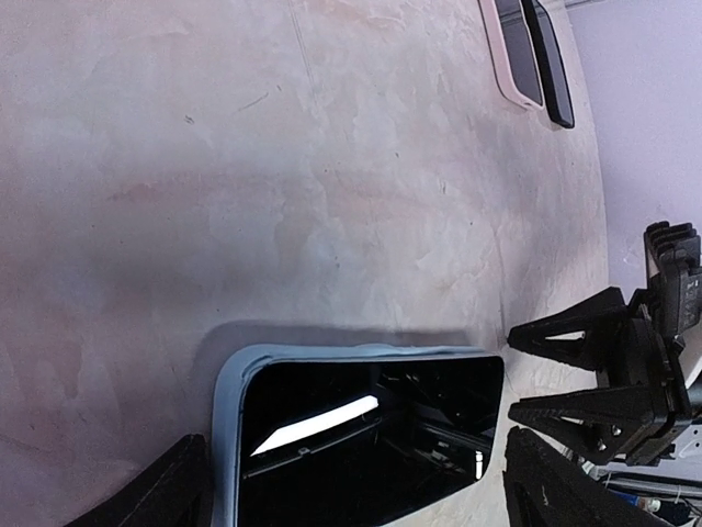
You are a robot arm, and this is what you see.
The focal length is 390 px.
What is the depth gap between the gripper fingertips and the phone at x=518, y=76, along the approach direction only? 21.8 cm
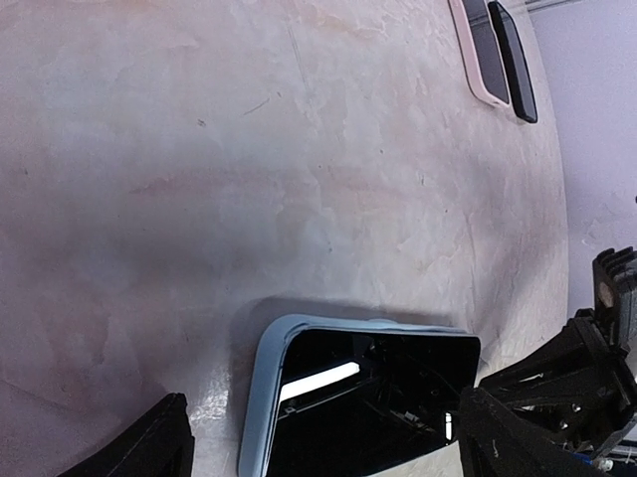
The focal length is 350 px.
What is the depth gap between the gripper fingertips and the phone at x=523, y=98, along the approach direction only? 29.8 cm
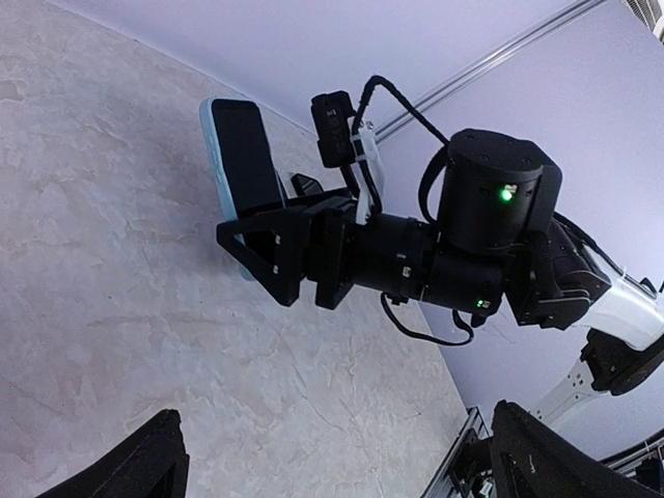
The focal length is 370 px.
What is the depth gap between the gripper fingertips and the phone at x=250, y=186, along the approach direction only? 19.7 cm
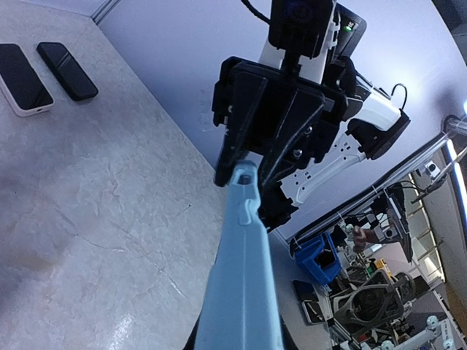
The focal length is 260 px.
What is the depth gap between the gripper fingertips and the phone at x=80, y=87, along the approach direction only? 35.2 cm
